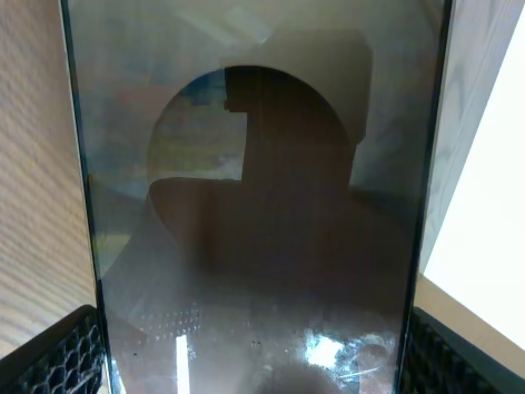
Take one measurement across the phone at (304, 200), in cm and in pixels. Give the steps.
Actual size ≈ 7.5 cm
Opposite edges: (87, 200), (425, 200)
Size in pixels = 425 − 87 = 338 px
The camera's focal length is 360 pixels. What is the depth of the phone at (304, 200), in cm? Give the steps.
Depth = focal length × actual size ÷ size in pixels = 360 × 7.5 ÷ 338 = 8.0 cm
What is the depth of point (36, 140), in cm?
14.4
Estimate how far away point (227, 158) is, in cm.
8.0
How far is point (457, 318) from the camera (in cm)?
85.9
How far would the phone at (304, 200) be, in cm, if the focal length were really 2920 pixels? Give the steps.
Depth = focal length × actual size ÷ size in pixels = 2920 × 7.5 ÷ 338 = 64.8 cm
